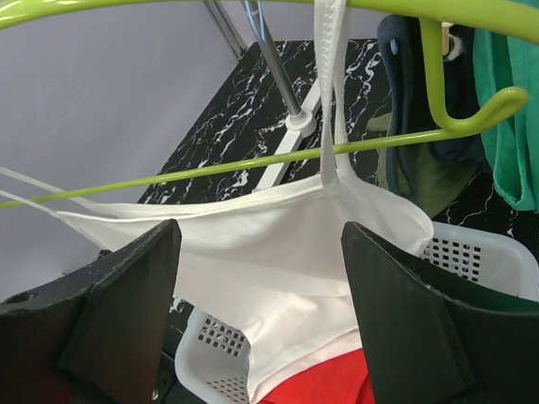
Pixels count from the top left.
Still short of the green garment at pixel (521,146) after the jaws advance 6.8cm straight ahead? (yes/no)
Answer: yes
Quick one: lateral offset from the jaws to the green garment at pixel (521,146)?
Answer: 23.9cm right, approximately.
What's the horizontal offset of the white basket at pixel (211,359) from the tool tip in this view?
Answer: I'd say 6.2cm left.
Estimate the distance between the fingertips and the white garment at pixel (261,265).
Answer: Approximately 17.8cm.
How far into the scene is the white basket at pixel (211,359), counting from the camera?
Answer: Roughly 46.5cm.
